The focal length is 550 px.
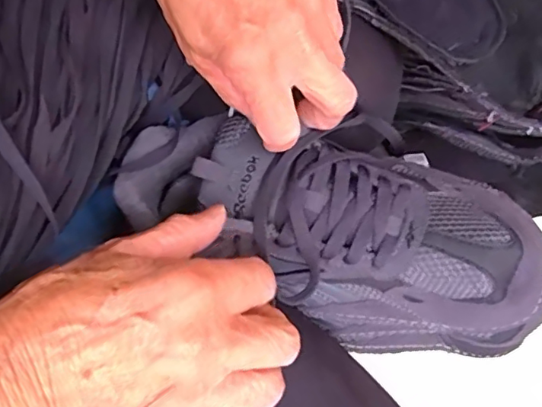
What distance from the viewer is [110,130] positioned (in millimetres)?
322

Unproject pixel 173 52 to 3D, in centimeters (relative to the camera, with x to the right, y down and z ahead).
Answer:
(-5.8, -9.1, 33.7)

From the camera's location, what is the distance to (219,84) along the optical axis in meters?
0.288

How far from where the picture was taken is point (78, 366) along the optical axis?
207mm

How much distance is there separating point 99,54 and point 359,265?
183mm

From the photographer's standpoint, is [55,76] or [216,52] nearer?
[216,52]

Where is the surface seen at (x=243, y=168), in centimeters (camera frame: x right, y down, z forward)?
(-1.5, -1.9, 30.7)

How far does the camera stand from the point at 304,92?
271mm

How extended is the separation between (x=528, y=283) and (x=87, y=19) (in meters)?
0.276

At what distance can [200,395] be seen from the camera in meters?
0.223

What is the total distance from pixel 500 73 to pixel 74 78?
11.30 inches

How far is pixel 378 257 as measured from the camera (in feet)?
0.974

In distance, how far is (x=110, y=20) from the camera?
308 millimetres

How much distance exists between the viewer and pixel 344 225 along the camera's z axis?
299 mm

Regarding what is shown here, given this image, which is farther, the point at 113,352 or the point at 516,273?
the point at 516,273

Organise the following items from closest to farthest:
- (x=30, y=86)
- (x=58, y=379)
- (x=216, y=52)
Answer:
(x=58, y=379) → (x=216, y=52) → (x=30, y=86)

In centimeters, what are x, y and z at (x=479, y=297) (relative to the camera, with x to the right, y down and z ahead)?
(11.1, 5.0, 29.0)

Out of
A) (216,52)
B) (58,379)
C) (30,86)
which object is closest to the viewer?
(58,379)

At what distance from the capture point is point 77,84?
0.302 meters

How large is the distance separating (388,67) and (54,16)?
20.2 cm

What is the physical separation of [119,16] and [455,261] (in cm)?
22.6

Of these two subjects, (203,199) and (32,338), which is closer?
(32,338)

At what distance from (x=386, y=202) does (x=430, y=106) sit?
238 mm
